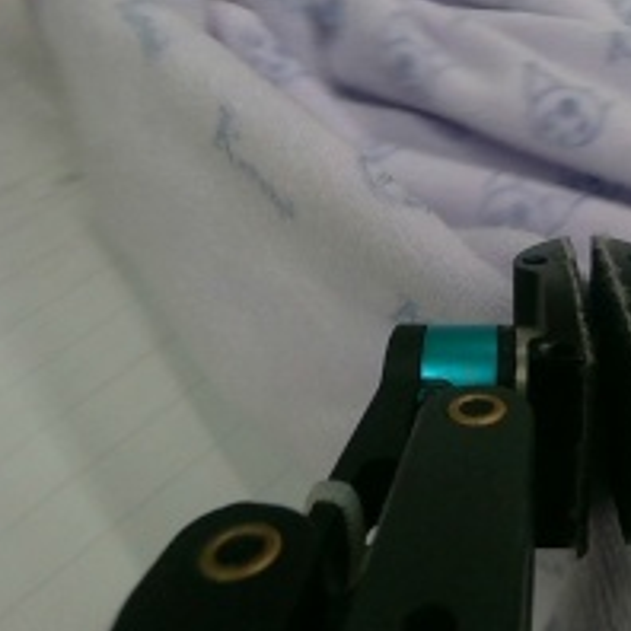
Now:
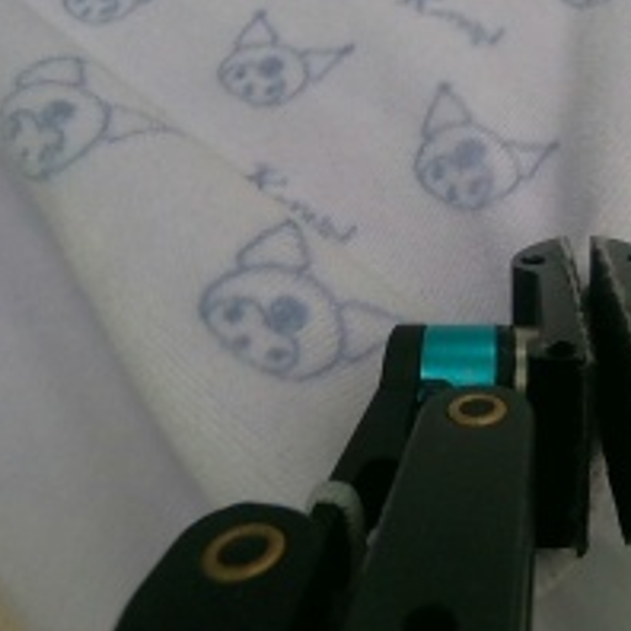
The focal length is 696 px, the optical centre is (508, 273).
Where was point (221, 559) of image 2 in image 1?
on the gripper
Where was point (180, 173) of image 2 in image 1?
out of view
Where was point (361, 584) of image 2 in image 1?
on the gripper
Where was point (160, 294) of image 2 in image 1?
out of view
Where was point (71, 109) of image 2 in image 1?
out of view
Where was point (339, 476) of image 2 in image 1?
on the gripper
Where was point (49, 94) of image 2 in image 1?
out of view
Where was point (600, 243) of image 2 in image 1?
on the gripper
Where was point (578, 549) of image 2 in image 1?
on the gripper
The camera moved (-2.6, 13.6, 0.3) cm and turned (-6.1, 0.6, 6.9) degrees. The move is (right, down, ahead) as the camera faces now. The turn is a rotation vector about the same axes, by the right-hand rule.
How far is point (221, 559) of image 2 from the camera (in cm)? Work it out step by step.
Same point in image 1: it moves with the camera, so can't triangulate
Estimated depth ≈ 5.4 cm
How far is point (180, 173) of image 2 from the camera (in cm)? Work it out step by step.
Same point in image 1: out of view, so can't triangulate
Estimated depth ≈ 12.3 cm
